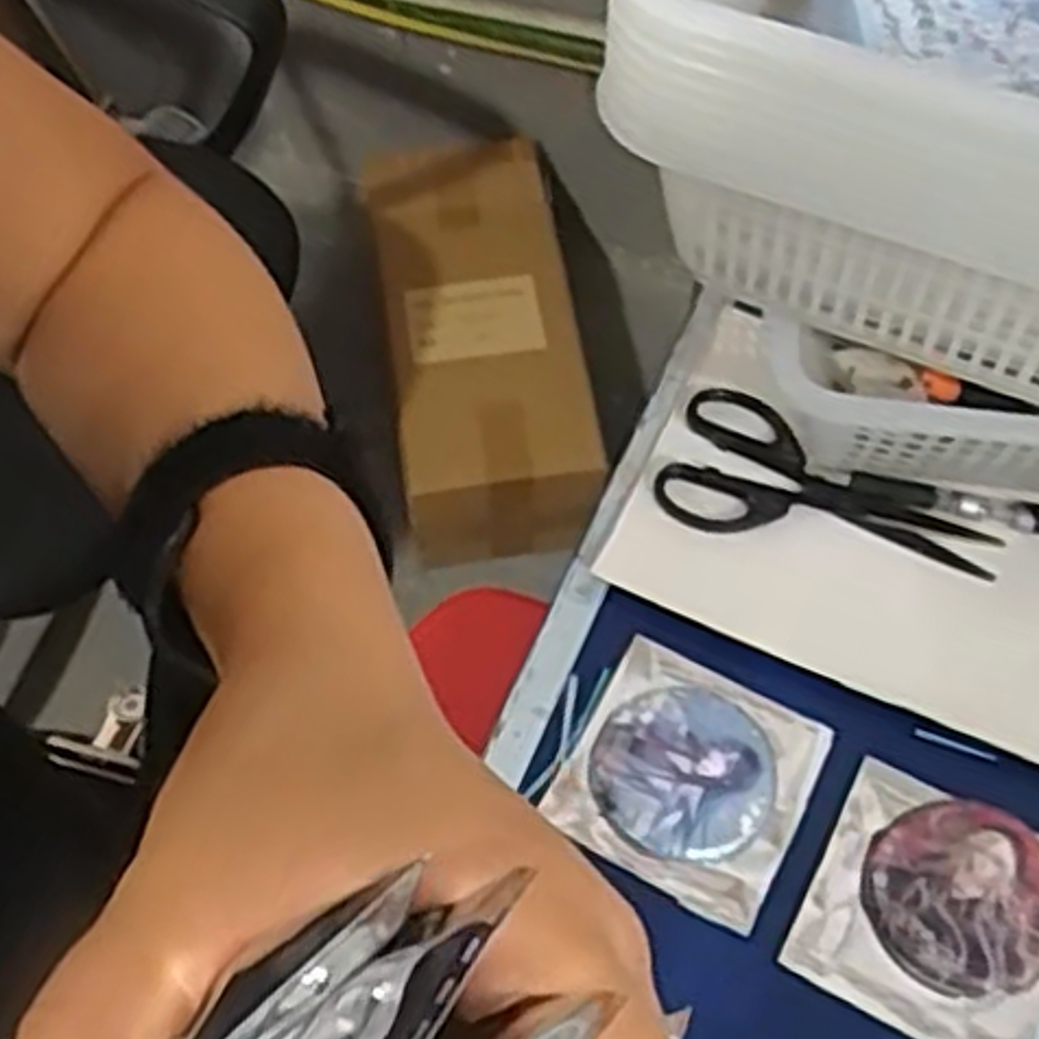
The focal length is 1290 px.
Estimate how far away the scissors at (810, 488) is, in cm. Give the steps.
Opposite edges: (673, 464), (989, 581)
Real span across the line of sight ≈ 15.3 cm
Span in pixels = sqrt((989 - 673)^2 + (581 - 464)^2) = 337 px
Distance = focal length * real span / span in pixels = 1290 * 15.3 / 337 = 58.6 cm
